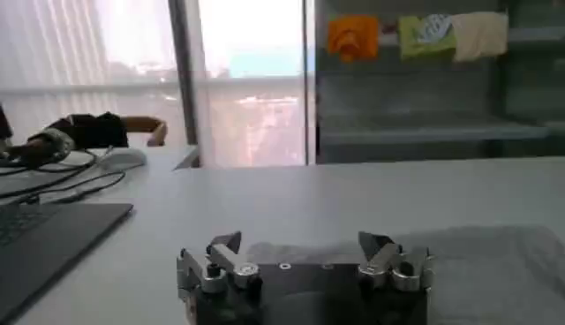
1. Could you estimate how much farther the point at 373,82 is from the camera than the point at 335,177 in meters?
0.91
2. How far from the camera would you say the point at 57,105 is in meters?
1.76
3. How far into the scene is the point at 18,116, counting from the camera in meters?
1.78
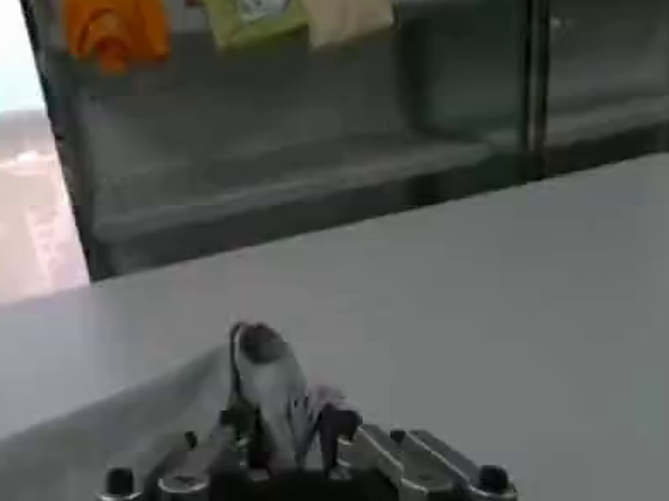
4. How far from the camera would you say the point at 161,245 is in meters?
1.49
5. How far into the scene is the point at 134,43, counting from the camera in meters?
1.00
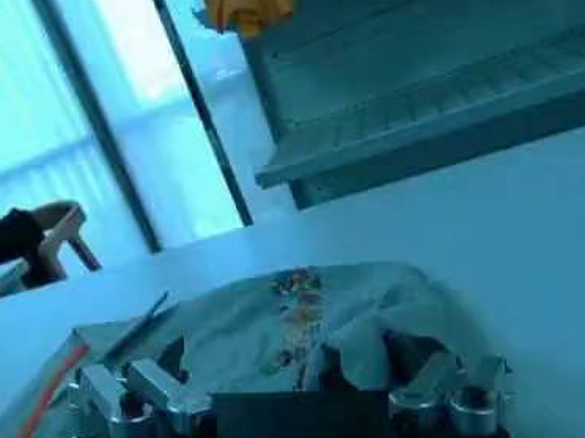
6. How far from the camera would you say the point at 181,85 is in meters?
1.75
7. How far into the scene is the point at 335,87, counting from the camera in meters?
1.52
